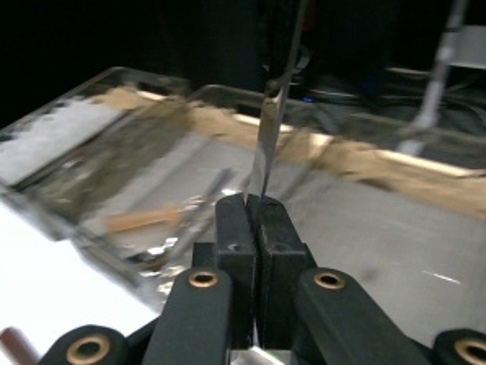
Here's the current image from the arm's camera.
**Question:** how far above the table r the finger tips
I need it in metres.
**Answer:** 0.200 meters

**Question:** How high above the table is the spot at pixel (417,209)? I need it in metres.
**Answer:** 0.000 meters

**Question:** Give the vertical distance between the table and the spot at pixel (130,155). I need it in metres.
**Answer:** 0.036 meters

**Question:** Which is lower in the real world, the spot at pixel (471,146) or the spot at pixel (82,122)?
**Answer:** the spot at pixel (82,122)

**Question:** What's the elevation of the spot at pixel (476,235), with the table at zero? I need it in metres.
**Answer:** 0.000 meters

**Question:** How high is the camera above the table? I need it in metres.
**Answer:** 0.285 meters

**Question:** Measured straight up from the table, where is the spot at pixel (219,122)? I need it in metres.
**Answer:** 0.019 meters

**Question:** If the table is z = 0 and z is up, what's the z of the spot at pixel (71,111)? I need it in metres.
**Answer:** 0.045 meters

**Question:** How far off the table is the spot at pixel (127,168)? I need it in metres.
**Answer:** 0.023 meters

